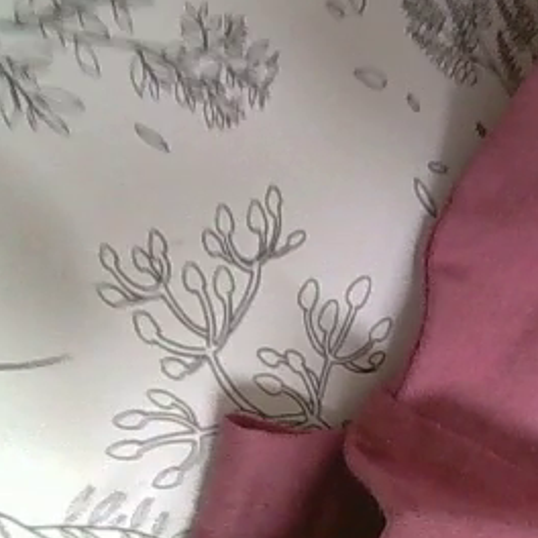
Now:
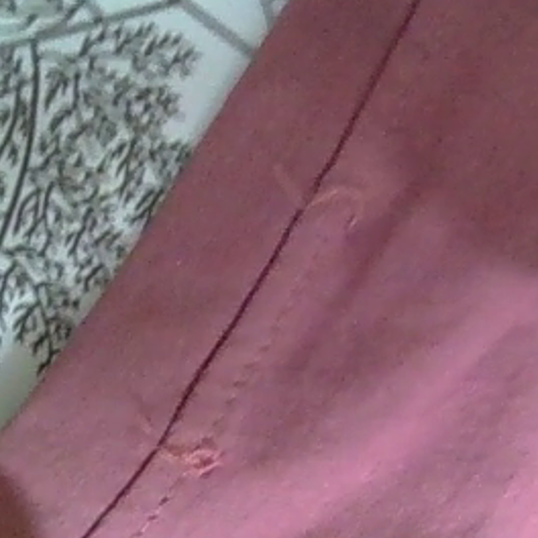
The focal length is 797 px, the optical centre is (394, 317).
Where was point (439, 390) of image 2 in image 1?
out of view
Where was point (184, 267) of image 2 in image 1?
out of view
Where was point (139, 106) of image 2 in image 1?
out of view
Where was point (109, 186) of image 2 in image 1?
out of view
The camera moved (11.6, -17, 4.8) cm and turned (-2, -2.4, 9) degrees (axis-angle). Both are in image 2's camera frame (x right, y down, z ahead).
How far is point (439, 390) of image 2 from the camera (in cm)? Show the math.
Same point in image 1: out of view, so can't triangulate
Estimated depth ≈ 12.1 cm
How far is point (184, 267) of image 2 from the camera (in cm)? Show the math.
Same point in image 1: out of view, so can't triangulate
Estimated depth ≈ 10.3 cm
